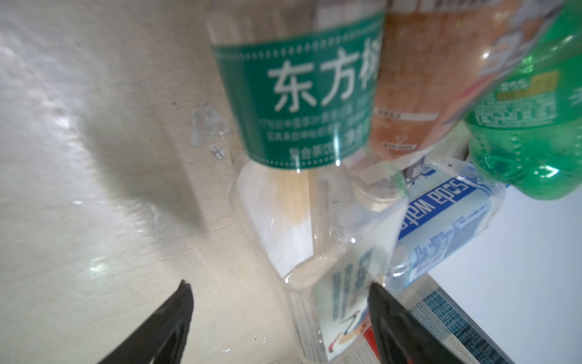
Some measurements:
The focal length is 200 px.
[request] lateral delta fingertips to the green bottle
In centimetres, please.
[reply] Right by 10.9 centimetres.
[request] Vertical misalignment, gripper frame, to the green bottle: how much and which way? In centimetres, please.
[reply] Up by 6.8 centimetres.
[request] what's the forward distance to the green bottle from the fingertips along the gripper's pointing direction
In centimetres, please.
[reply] 3.2 centimetres.
